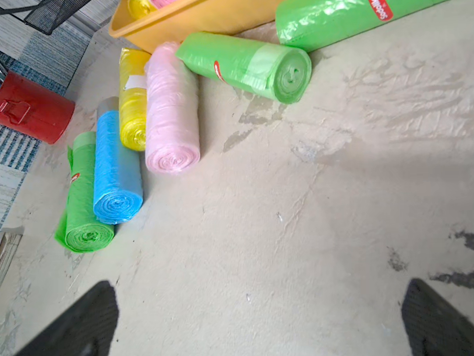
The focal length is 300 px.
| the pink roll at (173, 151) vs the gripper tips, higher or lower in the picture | higher |
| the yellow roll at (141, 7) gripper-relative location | 134 millimeters to the left / 58 millimeters up / 294 millimeters forward |
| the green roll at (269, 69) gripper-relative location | 8 millimeters to the right / 30 millimeters up / 155 millimeters forward |
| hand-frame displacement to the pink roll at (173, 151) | 79 millimeters to the left / 46 millimeters down / 172 millimeters forward |
